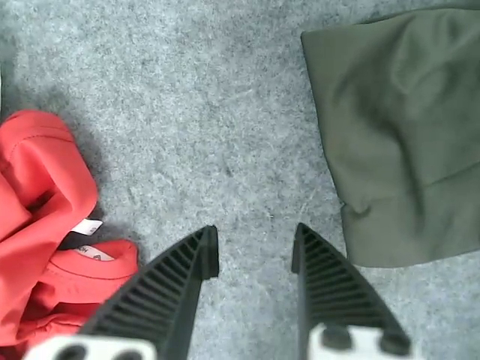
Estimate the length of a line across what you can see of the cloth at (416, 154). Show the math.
Physical size ~ 17.1 cm
Opposite edges: (389, 17), (437, 259)
Apparent size = sqrt((437 - 389)**2 + (259 - 17)**2) = 247 px
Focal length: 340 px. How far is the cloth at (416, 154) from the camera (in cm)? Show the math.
Distance = focal length * physical size / apparent size = 340 * 17.1 / 247 = 23.5 cm
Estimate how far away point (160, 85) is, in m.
0.226
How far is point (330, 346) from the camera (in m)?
0.073
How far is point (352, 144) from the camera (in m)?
0.229
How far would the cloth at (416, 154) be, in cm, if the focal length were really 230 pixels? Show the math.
Distance = focal length * physical size / apparent size = 230 * 17.1 / 247 = 15.9 cm
